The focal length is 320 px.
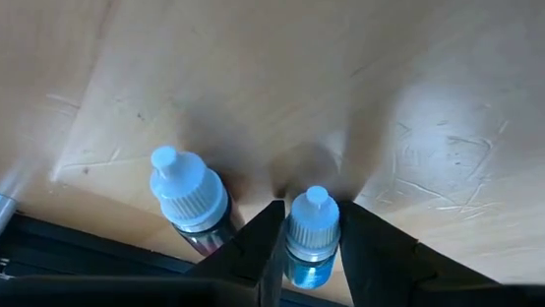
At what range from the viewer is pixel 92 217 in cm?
13.5

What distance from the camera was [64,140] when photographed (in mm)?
90

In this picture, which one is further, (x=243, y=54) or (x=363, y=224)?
(x=363, y=224)

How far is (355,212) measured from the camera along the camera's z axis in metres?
0.090

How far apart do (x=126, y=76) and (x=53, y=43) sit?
1.5 centimetres

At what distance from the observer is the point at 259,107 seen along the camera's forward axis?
0.235 ft

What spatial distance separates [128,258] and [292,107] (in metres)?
0.134

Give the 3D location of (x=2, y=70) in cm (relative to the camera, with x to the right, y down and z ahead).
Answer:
(-6.1, -1.9, 7.2)

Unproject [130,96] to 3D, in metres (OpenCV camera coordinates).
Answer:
(-0.033, -0.013, 0.073)

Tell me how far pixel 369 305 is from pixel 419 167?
0.038m

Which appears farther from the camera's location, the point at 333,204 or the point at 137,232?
the point at 137,232

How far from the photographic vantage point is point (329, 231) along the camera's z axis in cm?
9.2

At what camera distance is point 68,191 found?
11.6 cm

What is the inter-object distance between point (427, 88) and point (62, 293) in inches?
2.65

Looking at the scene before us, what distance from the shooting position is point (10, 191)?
0.120 m

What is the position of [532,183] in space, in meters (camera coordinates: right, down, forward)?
(0.072, 0.008, 0.087)

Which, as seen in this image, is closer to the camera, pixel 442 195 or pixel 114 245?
pixel 442 195

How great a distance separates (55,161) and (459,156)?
118 mm

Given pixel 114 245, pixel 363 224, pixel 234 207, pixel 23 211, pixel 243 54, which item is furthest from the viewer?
pixel 114 245

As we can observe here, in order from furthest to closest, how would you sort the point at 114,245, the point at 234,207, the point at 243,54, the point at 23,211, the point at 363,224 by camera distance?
1. the point at 114,245
2. the point at 23,211
3. the point at 234,207
4. the point at 363,224
5. the point at 243,54

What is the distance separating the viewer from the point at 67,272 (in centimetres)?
14.9

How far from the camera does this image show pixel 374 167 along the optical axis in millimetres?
87

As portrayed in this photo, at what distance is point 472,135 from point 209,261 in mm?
65
